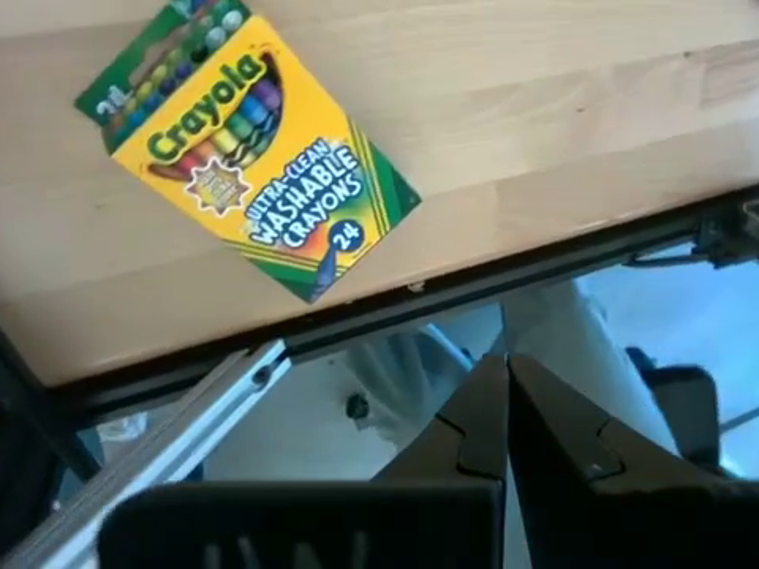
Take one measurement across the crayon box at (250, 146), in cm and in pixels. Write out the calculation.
Physical span ≈ 7.2 cm
Edge pixels: (187, 212), (315, 79)
Apparent span = √((315 - 187)² + (212 - 79)²) = 185 px
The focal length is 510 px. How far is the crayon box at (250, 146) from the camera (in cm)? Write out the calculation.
Depth = focal length · physical span / apparent span = 510 · 7.2 / 185 = 19.8 cm
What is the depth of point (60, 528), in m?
0.189
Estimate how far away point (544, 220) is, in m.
0.305
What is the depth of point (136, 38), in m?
0.189
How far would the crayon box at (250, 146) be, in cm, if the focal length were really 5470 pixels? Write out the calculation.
Depth = focal length · physical span / apparent span = 5470 · 7.2 / 185 = 212.9 cm
